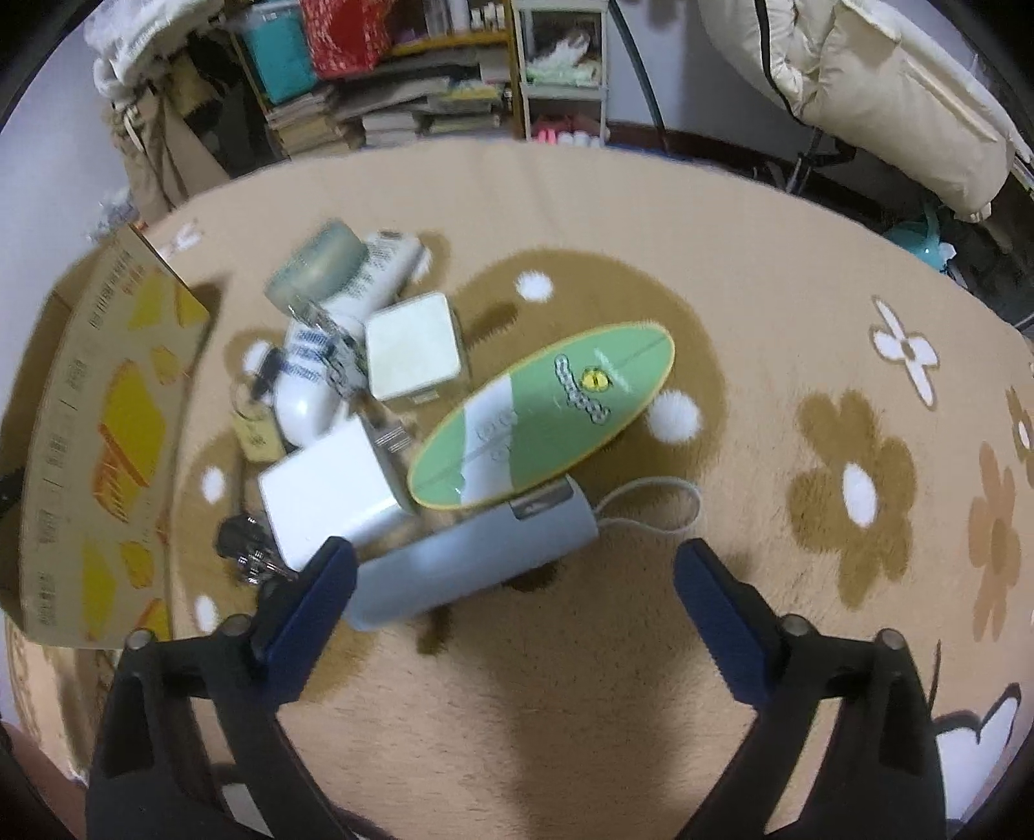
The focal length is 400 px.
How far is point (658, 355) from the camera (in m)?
0.186
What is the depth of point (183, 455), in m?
0.193
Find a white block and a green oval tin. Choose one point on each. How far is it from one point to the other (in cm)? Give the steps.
White block: at (330, 492), depth ≈ 15.7 cm
Green oval tin: at (550, 414), depth ≈ 18.0 cm
Difference in the image plane ≈ 10.1 cm
Depth difference = 18.0 - 15.7 = 2.3 cm
Total distance = sqrt(difference in the image plane^2 + depth difference^2) = sqrt(10.1^2 + 2.3^2) = 10.4 cm
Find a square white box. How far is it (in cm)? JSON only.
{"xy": [414, 353], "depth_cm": 18.2}
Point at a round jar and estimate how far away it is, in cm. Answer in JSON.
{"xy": [324, 259], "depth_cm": 17.6}
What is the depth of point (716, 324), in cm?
19.7
